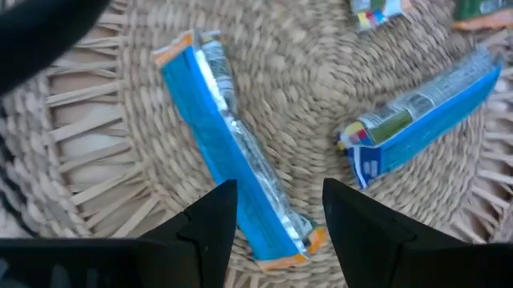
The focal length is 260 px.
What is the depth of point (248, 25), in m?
0.16
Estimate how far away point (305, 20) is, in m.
0.17
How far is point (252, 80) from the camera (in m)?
0.16
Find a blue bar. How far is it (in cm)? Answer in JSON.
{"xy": [232, 156], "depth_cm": 13.3}
